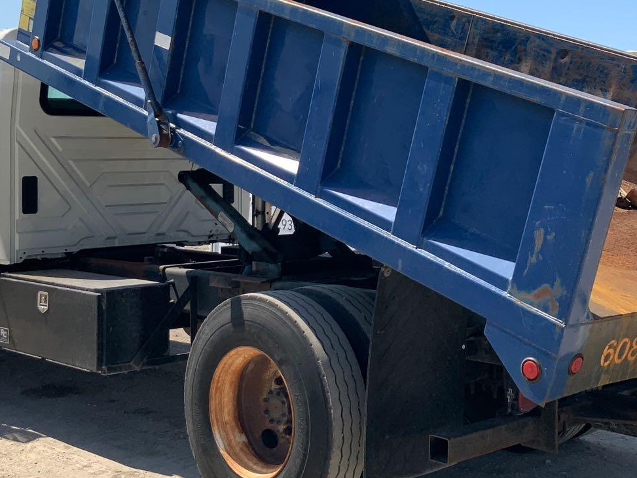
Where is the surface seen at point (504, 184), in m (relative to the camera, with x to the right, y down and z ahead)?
(0.73, -0.21, 3.79)

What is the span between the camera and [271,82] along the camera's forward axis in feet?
15.7

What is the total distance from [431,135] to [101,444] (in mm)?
3515

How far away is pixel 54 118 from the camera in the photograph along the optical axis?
22.8ft

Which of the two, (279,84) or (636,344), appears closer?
(636,344)

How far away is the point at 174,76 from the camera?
524cm

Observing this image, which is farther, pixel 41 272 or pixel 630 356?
pixel 41 272

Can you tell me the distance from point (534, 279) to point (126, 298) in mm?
2949

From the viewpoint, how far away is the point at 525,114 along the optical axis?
12.1 feet

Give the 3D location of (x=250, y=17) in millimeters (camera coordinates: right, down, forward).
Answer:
(-338, -1098, 4769)

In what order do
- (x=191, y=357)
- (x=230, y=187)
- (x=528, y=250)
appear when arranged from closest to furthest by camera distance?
1. (x=528, y=250)
2. (x=191, y=357)
3. (x=230, y=187)

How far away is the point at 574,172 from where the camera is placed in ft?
11.3

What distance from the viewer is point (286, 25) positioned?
4.68m

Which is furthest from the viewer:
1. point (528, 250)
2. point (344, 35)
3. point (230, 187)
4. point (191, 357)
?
point (230, 187)

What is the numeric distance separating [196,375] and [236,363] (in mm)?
257

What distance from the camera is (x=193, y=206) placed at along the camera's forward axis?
7759 mm

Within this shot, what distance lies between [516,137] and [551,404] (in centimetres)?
140

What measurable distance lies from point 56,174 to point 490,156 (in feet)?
13.3

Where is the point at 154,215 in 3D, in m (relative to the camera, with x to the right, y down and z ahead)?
(-1.24, -0.19, 7.51)

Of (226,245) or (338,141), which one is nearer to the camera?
(338,141)

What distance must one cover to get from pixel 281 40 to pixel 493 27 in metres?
2.12

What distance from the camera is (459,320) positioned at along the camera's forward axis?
4.60 meters

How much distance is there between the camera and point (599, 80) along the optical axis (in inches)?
229
